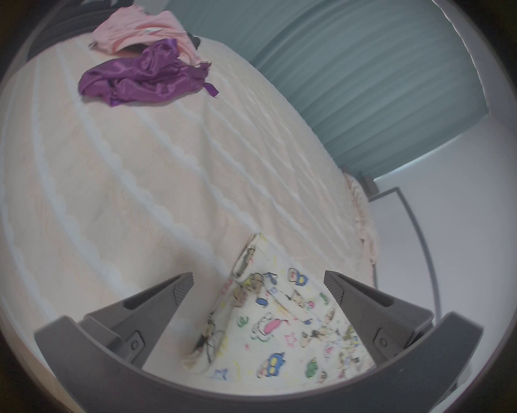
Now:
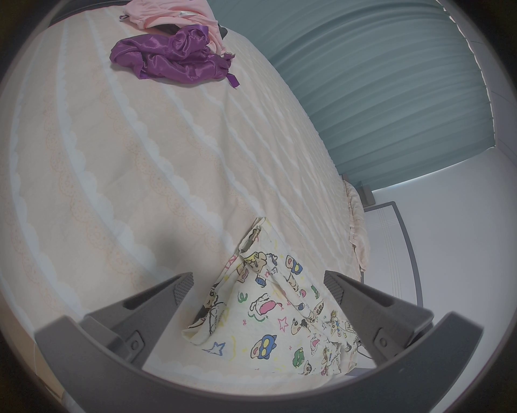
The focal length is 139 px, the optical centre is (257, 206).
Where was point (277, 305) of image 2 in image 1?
[283, 322]
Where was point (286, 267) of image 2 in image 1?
[289, 282]
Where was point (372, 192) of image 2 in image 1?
[374, 180]
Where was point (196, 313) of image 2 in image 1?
[196, 342]
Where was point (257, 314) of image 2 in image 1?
[261, 335]
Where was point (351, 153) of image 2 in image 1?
[347, 144]
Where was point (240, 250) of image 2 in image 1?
[235, 274]
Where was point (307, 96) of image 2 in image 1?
[296, 93]
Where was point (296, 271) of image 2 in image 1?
[302, 283]
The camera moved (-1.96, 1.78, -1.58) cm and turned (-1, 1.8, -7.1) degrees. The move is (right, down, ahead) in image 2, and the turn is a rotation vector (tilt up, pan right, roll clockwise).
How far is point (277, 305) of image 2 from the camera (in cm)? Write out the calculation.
Same point in image 1: (283, 322)
Lens distortion: too large to triangulate
Depth ~ 18.7 cm
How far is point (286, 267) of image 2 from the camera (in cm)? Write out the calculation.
Same point in image 1: (289, 282)
Lens distortion: too large to triangulate
Depth ~ 22.4 cm
